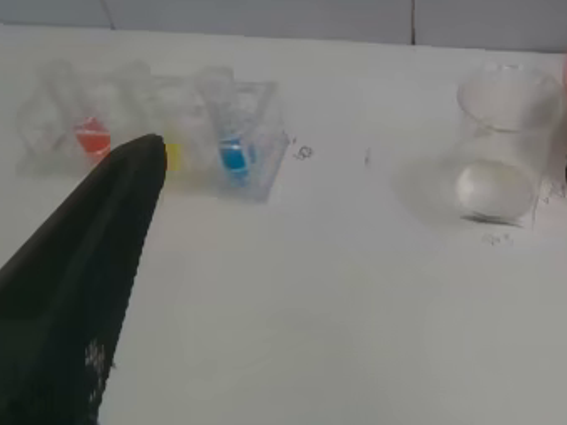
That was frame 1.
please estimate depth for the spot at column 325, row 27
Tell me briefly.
Approximately 63.0 centimetres.

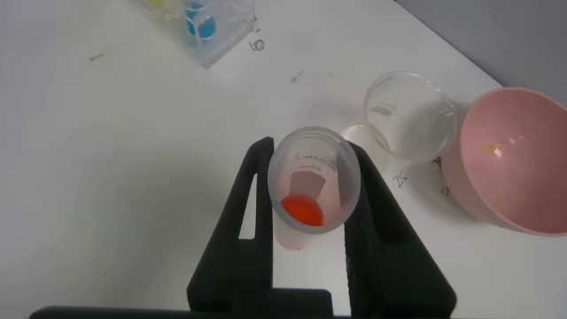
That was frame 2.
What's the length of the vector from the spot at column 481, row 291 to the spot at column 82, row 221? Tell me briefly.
Close to 42.0 centimetres.

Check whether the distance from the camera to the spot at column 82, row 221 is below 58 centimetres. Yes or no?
Yes

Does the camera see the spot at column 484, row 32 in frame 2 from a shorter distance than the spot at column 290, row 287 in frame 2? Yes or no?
No

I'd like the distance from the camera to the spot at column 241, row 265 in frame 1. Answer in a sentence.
That's 45.8 centimetres.

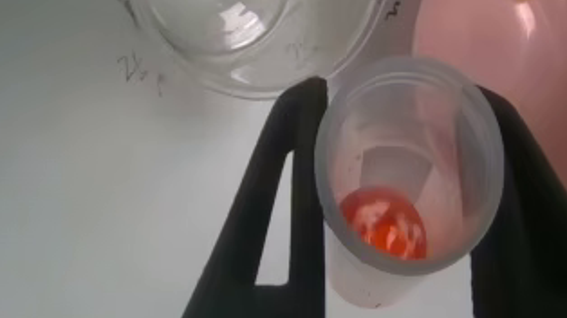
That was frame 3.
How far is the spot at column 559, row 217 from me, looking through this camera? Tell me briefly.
Roughly 8.3 centimetres.

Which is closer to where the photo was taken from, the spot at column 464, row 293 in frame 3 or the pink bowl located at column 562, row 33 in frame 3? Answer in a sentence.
The pink bowl located at column 562, row 33 in frame 3 sits closer.

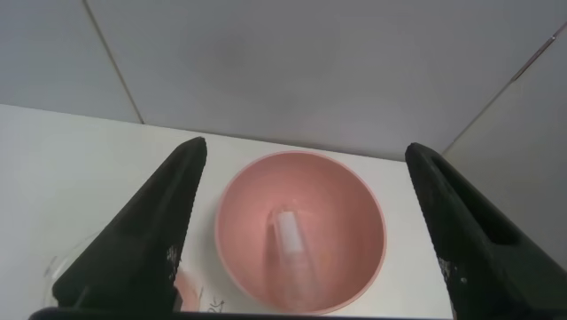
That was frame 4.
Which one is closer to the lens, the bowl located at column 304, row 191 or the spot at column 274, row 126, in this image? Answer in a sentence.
That would be the bowl located at column 304, row 191.

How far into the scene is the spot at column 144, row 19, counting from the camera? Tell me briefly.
Maybe 25.9 centimetres.

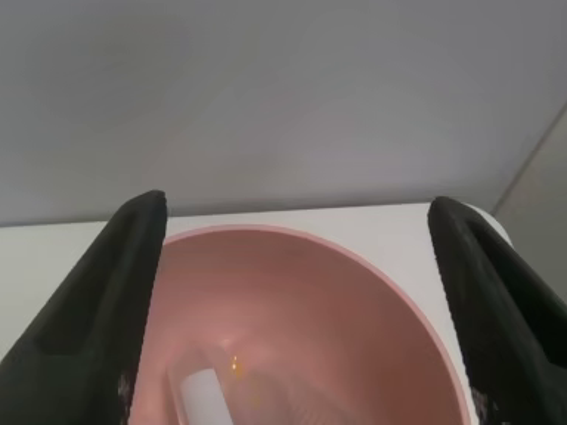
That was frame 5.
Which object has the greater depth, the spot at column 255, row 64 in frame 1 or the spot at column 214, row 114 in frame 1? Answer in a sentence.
The spot at column 255, row 64 in frame 1 is the farther one.

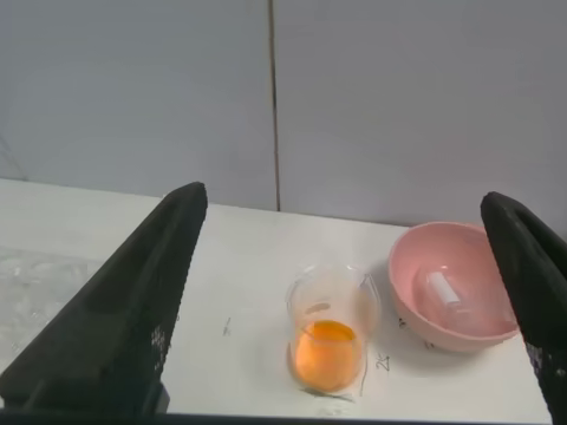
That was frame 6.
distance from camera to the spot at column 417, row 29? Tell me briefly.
Approximately 35.7 centimetres.

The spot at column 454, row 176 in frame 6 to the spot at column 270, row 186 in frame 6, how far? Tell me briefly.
Around 23.7 centimetres.

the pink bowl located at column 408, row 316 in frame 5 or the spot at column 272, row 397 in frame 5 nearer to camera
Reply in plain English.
The pink bowl located at column 408, row 316 in frame 5, by the look of it.

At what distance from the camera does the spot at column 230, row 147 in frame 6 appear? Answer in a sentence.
I'd say 49.6 centimetres.

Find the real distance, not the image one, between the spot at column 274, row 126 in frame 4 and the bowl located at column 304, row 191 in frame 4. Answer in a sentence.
I get 9.8 centimetres.

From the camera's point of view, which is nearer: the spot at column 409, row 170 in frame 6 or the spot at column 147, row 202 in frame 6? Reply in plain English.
The spot at column 409, row 170 in frame 6, by the look of it.

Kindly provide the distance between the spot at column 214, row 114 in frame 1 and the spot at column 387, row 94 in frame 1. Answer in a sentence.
It's about 20.3 centimetres.

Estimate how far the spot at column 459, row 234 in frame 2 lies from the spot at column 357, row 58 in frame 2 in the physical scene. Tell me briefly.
~24.2 centimetres

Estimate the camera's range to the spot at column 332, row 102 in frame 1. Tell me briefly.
Somewhere near 56.9 centimetres.

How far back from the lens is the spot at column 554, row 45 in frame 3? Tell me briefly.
About 30.5 centimetres.

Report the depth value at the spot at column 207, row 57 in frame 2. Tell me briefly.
34.0 centimetres.

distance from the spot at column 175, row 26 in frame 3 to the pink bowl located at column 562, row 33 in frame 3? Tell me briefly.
20.2 centimetres

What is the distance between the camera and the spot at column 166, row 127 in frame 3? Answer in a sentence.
I'd say 28.2 centimetres.

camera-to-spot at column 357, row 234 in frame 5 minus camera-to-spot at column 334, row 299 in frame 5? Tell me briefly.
8.8 centimetres.

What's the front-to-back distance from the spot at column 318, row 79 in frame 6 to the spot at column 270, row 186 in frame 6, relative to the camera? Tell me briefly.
11.7 centimetres behind.

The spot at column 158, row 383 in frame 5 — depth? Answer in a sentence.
The depth is 20.7 centimetres.

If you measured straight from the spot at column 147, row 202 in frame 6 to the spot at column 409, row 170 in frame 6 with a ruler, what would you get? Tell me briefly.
Around 37.6 centimetres, point to point.

